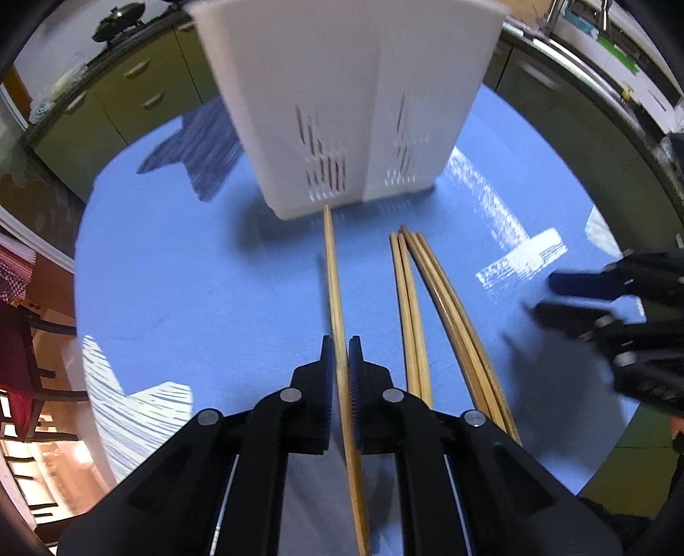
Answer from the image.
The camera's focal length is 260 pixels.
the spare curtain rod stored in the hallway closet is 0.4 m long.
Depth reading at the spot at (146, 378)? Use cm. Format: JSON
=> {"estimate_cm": 15}
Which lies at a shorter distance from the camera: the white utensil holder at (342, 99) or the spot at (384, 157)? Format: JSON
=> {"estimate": "white utensil holder at (342, 99)"}
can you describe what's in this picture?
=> a black gripper is over a blue-topped table with several thin wooden sticks and a white slotted container, with green kitchen cabinets and a dark red chair in the background.
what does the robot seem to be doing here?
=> picking up thin wooden sticks
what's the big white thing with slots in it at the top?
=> a white plastic container
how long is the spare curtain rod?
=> the spare curtain rod is 0.4 m long.
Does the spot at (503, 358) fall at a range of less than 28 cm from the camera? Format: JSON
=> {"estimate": true}
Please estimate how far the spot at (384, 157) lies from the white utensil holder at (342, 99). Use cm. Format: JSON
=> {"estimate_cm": 6}
